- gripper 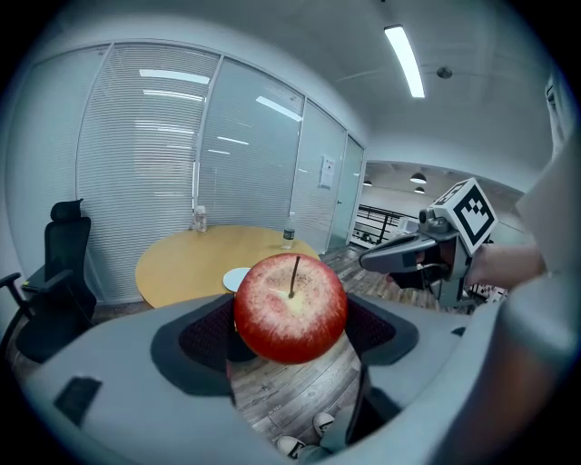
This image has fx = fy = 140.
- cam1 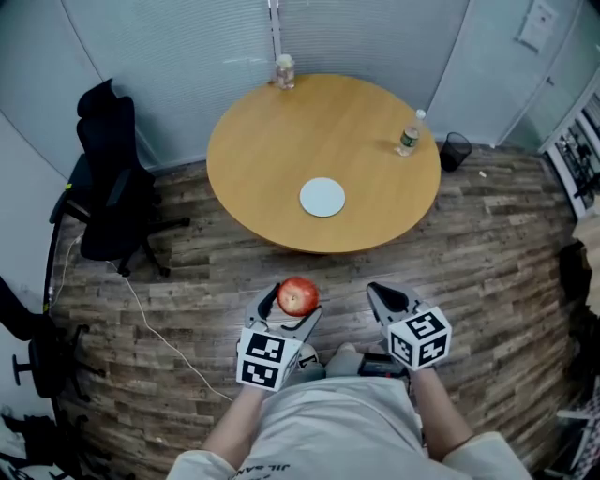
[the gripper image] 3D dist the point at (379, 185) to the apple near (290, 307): 545.1 centimetres
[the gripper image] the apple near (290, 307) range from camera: 6.1 centimetres
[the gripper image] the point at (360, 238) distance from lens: 334.2 centimetres
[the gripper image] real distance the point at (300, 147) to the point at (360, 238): 276.1 centimetres
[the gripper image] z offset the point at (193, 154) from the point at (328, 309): 81.1 centimetres
